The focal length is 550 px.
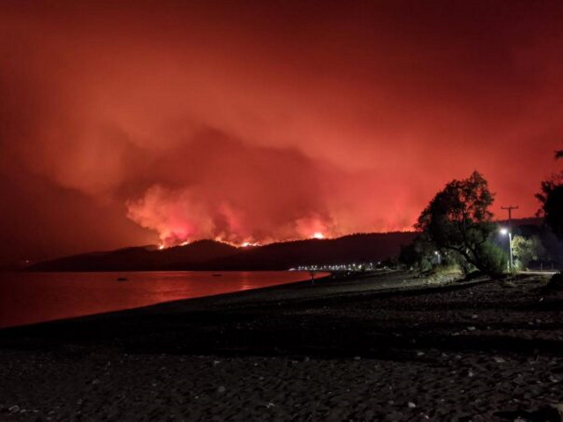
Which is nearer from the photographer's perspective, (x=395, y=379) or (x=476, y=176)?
(x=395, y=379)

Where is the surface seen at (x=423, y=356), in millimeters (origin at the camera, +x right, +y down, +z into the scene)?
(3462, 3559, 13278)

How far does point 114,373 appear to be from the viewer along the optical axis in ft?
52.4

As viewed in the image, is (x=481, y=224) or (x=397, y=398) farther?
(x=481, y=224)

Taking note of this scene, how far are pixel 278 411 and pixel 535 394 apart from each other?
4448 millimetres

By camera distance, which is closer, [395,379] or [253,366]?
[395,379]

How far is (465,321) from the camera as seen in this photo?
19.5 meters

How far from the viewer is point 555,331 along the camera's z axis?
50.2 feet

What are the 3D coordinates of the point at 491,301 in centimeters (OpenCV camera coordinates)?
(1010, 436, 2605)

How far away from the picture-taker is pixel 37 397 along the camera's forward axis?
548 inches

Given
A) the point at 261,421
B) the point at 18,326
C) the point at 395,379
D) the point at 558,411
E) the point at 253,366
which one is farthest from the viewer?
the point at 18,326

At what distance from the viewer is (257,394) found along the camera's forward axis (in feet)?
37.4

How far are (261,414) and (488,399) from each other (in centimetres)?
397

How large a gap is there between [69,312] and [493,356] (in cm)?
5768

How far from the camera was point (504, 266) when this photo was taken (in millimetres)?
50017

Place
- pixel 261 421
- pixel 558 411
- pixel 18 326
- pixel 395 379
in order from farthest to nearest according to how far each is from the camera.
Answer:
1. pixel 18 326
2. pixel 395 379
3. pixel 261 421
4. pixel 558 411

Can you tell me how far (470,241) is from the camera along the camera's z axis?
48.8 metres

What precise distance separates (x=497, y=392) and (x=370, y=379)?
9.54 feet

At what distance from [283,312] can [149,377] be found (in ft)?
55.7

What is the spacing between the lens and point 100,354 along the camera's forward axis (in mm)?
20476

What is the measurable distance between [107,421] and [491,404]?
7236 mm

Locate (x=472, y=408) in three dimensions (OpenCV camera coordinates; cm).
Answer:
(306, 317, 869)

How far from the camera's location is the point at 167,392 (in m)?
12.6
